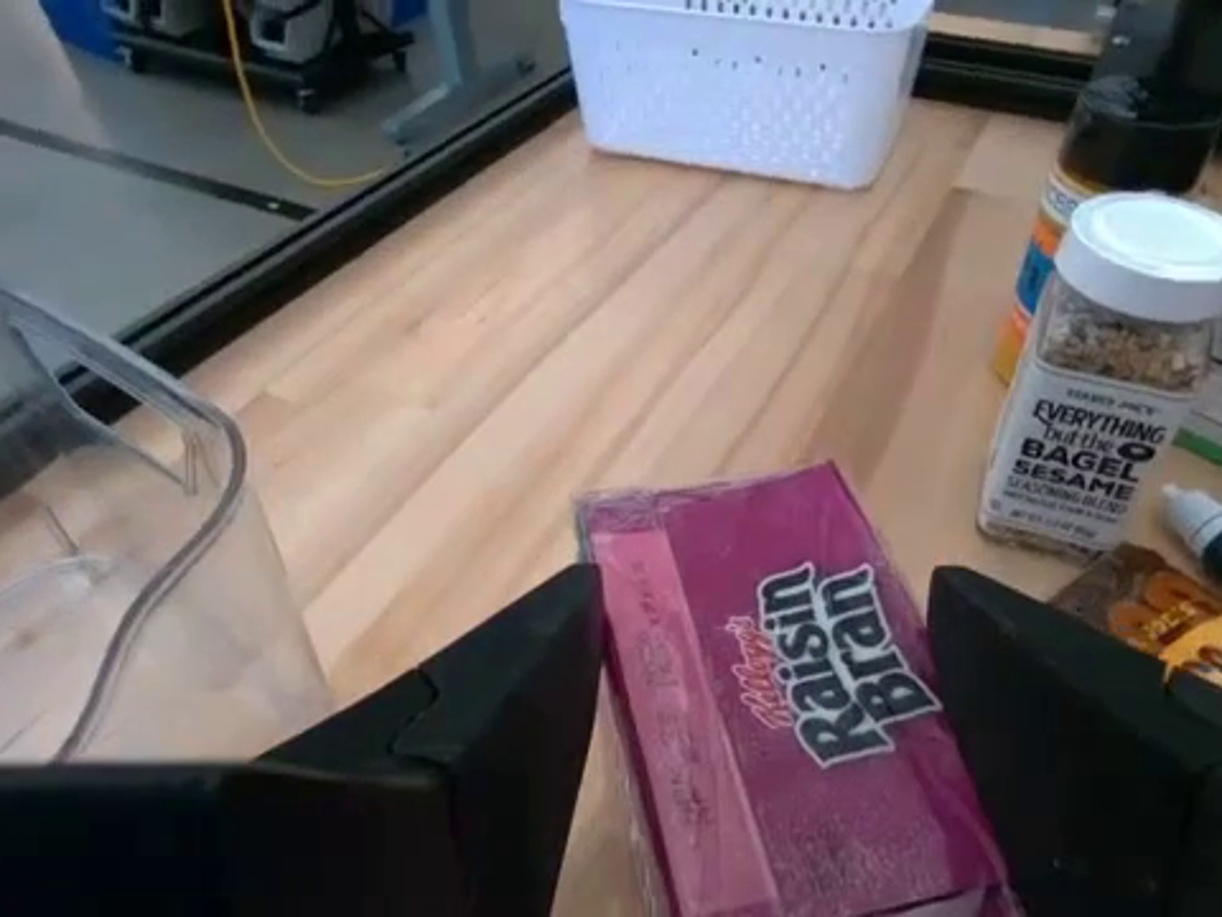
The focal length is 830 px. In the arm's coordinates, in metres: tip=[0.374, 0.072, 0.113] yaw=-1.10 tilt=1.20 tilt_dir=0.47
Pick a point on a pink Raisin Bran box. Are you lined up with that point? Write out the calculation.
Pink Raisin Bran box: pixel (805, 798)
Going straight down, the gripper lands at: (773, 609)
Gap right in the image ~ 0.002 m
Gap up in the image ~ -0.025 m
Image right, in the arm's axes = (cos(yaw), sin(yaw)) = (cos(-1.10), sin(-1.10)) = (0.454, -0.891)
Image up, in the arm's axes = (-sin(yaw), cos(yaw)) = (0.891, 0.454)
Move = gap right * image right + gap up * image up = 0.002 * (0.454, -0.891) + (-0.025) * (0.891, 0.454) = (-0.021, -0.013) m
New position = tip + move = (0.374, 0.072) + (-0.021, -0.013) = (0.353, 0.059) m
Length of the move = sqrt((-0.021)**2 + (-0.013)**2) = 0.025 m
Lined up (within 0.02 m)? 0.025 >= 0.02, so no
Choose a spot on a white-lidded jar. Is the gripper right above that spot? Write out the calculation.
White-lidded jar: pixel (1157, 255)
Going straight down, the gripper lands at: (773, 609)
Gap right in the image ~ 0.101 m
Gap up in the image ~ 0.116 m
Image right, in the arm's axes = (cos(yaw), sin(yaw)) = (cos(-1.10), sin(-1.10)) = (0.454, -0.891)
Image up, in the arm's axes = (-sin(yaw), cos(yaw)) = (0.891, 0.454)
Move = gap right * image right + gap up * image up = 0.101 * (0.454, -0.891) + 0.116 * (0.891, 0.454) = (0.149, -0.037) m
New position = tip + move = (0.374, 0.072) + (0.149, -0.037) = (0.523, 0.035) m
Length of the move = sqrt(0.149**2 + (-0.037)**2) = 0.154 m
Lined up (within 0.02 m)? 0.154 >= 0.02, so no
